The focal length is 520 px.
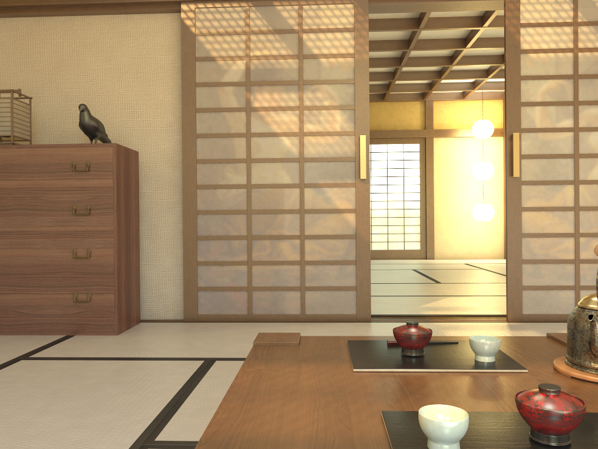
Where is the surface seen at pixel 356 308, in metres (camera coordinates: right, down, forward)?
(0.40, 0.58, 3.64)

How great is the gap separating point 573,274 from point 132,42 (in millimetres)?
3529

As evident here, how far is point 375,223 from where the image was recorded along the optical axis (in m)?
9.64

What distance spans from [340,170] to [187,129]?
112cm

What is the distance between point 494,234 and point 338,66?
6853 millimetres

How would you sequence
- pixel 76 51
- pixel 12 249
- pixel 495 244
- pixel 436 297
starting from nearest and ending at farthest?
pixel 12 249 → pixel 76 51 → pixel 436 297 → pixel 495 244

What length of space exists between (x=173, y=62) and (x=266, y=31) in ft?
2.35

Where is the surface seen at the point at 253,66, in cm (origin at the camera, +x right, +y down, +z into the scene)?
(-32, -111, 368)

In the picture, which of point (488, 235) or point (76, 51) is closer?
point (76, 51)

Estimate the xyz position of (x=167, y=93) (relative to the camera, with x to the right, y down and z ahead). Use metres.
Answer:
(-0.96, -0.95, 3.81)

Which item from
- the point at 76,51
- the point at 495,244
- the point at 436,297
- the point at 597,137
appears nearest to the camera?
the point at 597,137

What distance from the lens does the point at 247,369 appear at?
48.9 inches

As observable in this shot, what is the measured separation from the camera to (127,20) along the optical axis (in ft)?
12.5

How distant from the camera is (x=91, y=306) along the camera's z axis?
3242 mm

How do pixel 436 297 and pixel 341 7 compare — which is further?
pixel 436 297

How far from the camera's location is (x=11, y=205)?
3.27 metres

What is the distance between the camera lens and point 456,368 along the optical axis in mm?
1212

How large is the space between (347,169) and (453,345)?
7.65ft

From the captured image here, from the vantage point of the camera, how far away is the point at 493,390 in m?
1.07

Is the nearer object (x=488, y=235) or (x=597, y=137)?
(x=597, y=137)

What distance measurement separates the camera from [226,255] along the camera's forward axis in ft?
12.1

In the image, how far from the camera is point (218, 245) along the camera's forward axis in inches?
146

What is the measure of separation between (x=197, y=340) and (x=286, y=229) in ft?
3.35
